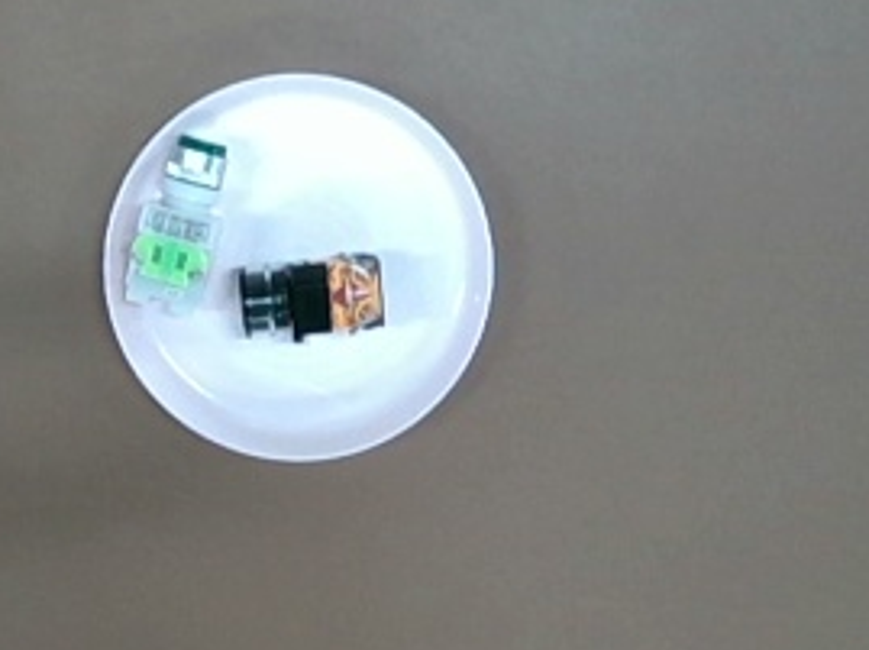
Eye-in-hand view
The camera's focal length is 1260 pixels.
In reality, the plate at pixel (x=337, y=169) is 18.5 centimetres wide.
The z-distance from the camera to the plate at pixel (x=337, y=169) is 60.0 centimetres.
